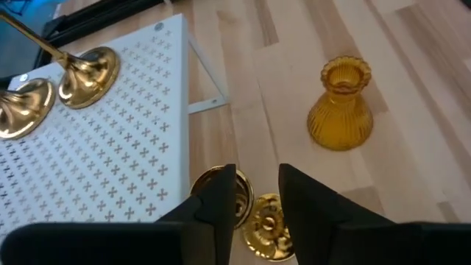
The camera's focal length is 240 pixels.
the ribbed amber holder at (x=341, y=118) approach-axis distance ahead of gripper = 5.6 inches
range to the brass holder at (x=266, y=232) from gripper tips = 6.9 inches
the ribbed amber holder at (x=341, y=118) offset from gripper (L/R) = Right 3.8 inches
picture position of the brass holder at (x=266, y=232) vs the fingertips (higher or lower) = Lower
